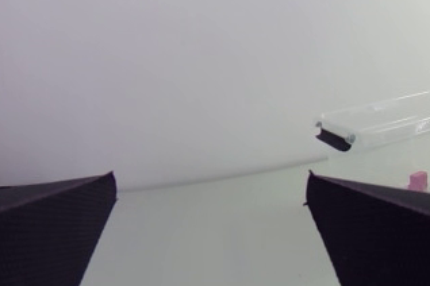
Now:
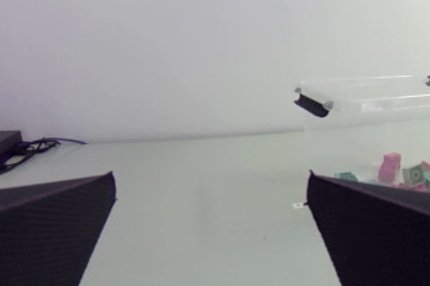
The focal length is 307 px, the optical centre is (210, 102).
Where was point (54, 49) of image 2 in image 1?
[72, 100]
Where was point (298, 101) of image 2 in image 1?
[320, 136]
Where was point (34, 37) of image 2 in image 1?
[51, 89]
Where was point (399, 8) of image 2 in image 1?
[408, 23]
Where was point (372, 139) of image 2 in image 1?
[397, 164]
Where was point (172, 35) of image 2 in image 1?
[188, 78]
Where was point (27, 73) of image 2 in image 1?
[47, 125]
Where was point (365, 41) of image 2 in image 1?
[379, 61]
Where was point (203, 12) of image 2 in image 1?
[217, 53]
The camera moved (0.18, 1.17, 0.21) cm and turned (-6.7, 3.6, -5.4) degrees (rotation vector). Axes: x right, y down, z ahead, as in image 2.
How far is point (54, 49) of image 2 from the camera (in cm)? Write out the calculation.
Match in image 1: (72, 100)
Lens distortion: too large to triangulate
Depth by eye ≈ 75.3 cm
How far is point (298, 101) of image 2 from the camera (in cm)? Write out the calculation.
Match in image 1: (320, 136)
Lens distortion: too large to triangulate
Depth by eye ≈ 44.3 cm
